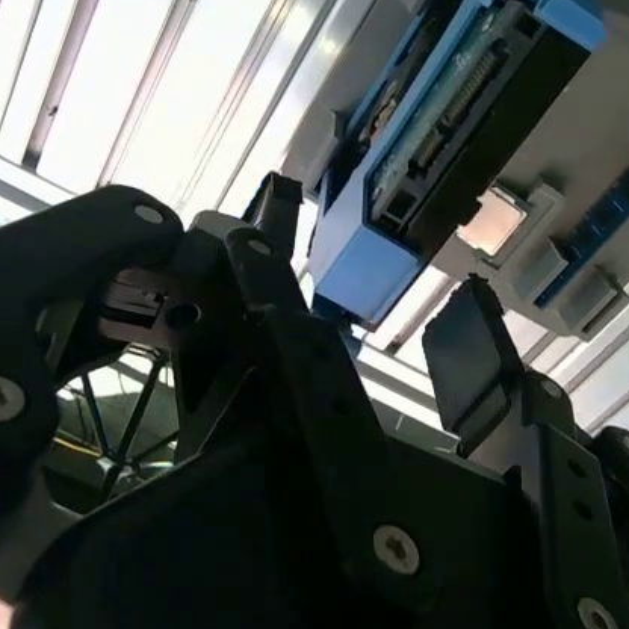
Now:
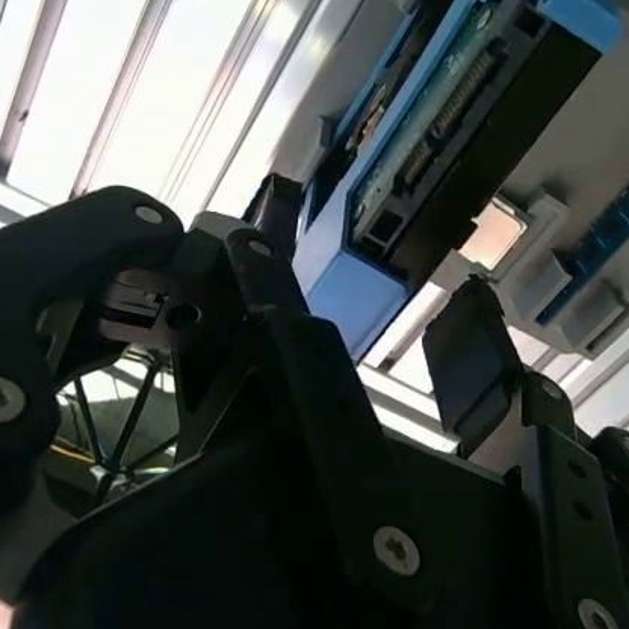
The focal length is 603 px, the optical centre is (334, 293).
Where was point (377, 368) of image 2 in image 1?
[383, 350]
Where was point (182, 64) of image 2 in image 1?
[204, 62]
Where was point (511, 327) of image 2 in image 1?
[511, 314]
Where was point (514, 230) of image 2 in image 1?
[514, 218]
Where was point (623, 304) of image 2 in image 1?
[617, 288]
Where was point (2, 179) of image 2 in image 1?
[32, 170]
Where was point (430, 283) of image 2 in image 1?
[436, 265]
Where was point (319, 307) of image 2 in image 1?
[338, 282]
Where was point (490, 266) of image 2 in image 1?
[491, 252]
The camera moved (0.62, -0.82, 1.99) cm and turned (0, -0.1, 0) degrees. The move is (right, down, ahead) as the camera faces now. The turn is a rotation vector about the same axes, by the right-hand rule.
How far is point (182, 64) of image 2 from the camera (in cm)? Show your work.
In image 1: (204, 62)
Lens distortion: small
Without the rotation = (204, 62) rotated by (0, 0.1, 0) degrees = (205, 62)
Shift in x = 205 − 182 = 23 px
Pixels from centre = 205 − 334 = -129 px
Depth = (focal length × move right − pixels from centre × move ahead) ÷ shift = (603 × 0.62 − (-129) × 1.99) ÷ 23 = (373.86 − (-256.71)) ÷ 23 = 630.57 ÷ 23 = 27.4 cm
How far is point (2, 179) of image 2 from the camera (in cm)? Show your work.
In image 1: (32, 170)
Lens distortion: small
Without the rotation = (32, 170) rotated by (0, 0.1, 0) degrees = (33, 170)
Shift in x = 33 − 2 = 31 px
Pixels from centre = 33 − 334 = -301 px
Depth = (focal length × move right − pixels from centre × move ahead) ÷ shift = (603 × 0.62 − (-301) × 1.99) ÷ 31 = (373.86 − (-598.99)) ÷ 31 = 972.85 ÷ 31 = 31.4 cm
